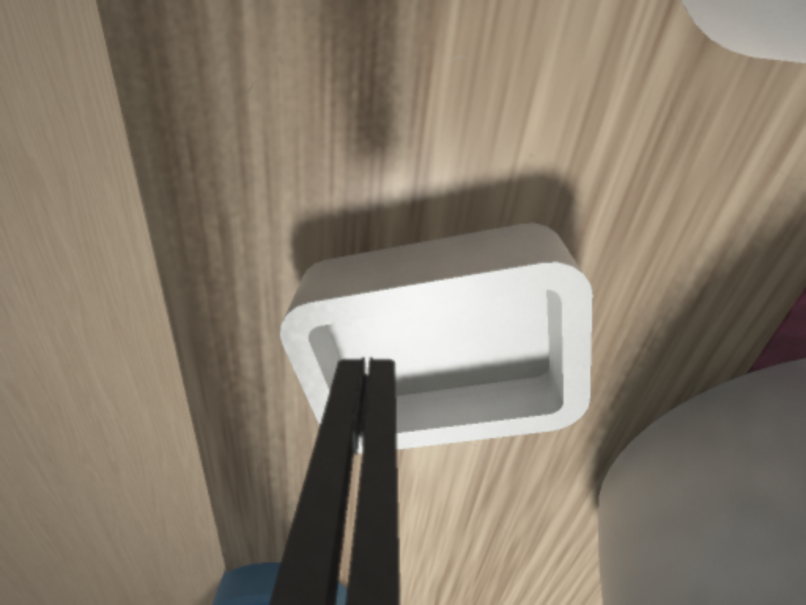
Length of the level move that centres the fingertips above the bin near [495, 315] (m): 0.035m
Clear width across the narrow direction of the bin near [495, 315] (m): 0.054m
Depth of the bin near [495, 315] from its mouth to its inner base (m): 0.020m
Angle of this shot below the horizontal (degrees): 57°
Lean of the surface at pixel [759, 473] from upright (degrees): 11°
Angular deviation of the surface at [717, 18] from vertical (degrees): 0°
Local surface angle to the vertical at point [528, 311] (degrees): 90°
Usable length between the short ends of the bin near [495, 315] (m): 0.081m
